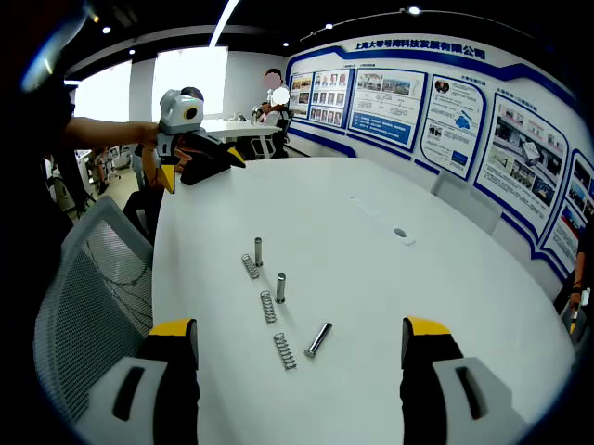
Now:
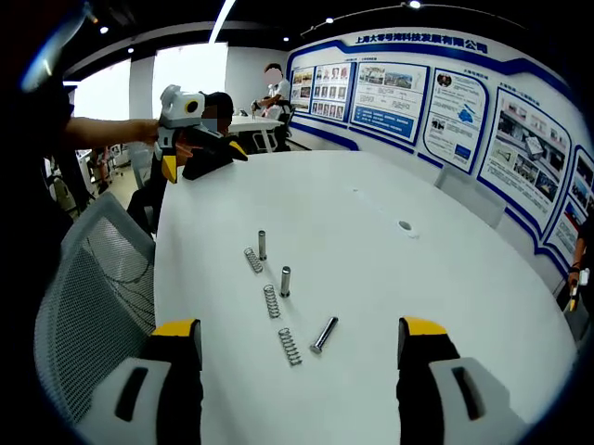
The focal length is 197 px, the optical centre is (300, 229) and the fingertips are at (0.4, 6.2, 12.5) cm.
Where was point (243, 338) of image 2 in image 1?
[240, 342]
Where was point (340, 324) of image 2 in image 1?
[334, 330]
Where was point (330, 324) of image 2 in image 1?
[324, 329]
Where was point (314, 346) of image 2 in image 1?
[308, 350]
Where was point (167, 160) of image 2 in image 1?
[165, 170]
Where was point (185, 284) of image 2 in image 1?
[182, 288]
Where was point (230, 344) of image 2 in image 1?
[227, 347]
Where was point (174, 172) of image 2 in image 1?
[172, 182]
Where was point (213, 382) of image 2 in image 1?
[210, 385]
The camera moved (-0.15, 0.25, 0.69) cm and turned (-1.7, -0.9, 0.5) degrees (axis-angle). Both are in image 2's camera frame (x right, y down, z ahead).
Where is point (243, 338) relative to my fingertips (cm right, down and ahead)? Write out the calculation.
Match in image 1: (240, 342)
Lens distortion: too large to triangulate
Depth by eye: about 22.2 cm
Right of the camera: about -7.4 cm
Down from the camera: about 14.4 cm
From the fingertips = (right, down, depth) - fingertips = (-7.4, 14.4, 22.2) - (0.4, 6.2, 12.5) = (-7.8, 8.2, 9.7) cm
Between the fingers? no
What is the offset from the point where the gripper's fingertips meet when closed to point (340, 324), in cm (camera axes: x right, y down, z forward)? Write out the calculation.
Match in image 1: (334, 330)
Lens distortion: small
Without the rotation = (334, 330) rotated by (1.7, 0.9, -0.5) degrees = (338, 323)
Disparity in x = 338 - 340 = -2 px, too small to triangulate
Depth by eye: about 25.4 cm
Right of the camera: about 5.8 cm
Down from the camera: about 13.7 cm
From the fingertips = (right, down, depth) - fingertips = (5.8, 13.7, 25.4) - (0.4, 6.2, 12.5) = (5.4, 7.5, 12.9) cm
Between the fingers? no
